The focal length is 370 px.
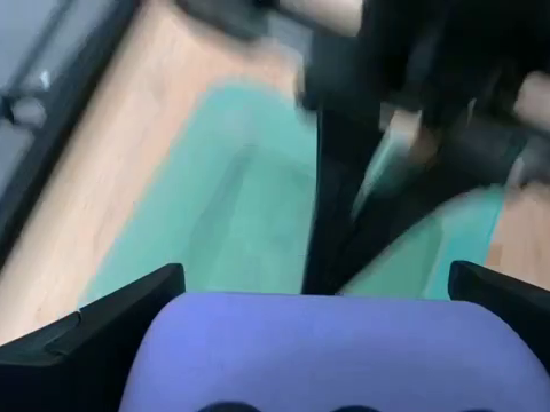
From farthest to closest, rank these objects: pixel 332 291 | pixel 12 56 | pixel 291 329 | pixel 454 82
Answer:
1. pixel 12 56
2. pixel 332 291
3. pixel 454 82
4. pixel 291 329

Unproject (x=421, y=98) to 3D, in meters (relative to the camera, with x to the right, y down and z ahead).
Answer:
(0.043, -0.032, 0.108)

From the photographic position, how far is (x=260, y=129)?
29.8 centimetres

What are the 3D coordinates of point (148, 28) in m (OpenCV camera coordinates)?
(-0.119, -0.168, 0.351)

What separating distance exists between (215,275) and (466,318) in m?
0.208

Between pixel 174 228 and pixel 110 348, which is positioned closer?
pixel 110 348

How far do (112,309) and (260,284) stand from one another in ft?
0.606

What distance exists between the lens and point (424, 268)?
0.246m

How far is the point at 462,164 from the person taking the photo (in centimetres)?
10.5

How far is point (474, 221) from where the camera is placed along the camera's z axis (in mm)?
252

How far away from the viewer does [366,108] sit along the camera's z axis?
0.342ft

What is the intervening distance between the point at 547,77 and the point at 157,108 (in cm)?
28.5

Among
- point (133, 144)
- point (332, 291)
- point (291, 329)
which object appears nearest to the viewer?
point (291, 329)

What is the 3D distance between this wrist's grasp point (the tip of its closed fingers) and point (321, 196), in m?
0.025

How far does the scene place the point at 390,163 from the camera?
11.9 cm

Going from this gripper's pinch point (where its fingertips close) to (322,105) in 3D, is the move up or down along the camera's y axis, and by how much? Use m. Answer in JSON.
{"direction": "up", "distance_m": 0.049}

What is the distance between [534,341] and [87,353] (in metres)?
0.084

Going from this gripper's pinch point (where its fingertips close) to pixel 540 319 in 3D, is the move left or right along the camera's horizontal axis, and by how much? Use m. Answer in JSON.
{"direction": "right", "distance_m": 0.041}

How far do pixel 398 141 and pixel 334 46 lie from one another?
0.035m

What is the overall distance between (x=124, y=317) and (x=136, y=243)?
21.5 centimetres

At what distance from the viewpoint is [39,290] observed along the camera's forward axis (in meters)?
0.274

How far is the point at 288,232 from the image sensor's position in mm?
266

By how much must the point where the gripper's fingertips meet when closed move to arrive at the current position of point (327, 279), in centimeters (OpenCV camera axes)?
(0.6, 0.5, 1.8)

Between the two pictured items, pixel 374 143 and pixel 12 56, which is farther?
pixel 12 56

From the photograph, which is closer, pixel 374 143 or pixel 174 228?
pixel 374 143

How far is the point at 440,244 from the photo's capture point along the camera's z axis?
0.250 metres

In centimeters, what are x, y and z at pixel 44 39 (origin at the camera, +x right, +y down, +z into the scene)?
(-93.8, -67.8, 152.0)
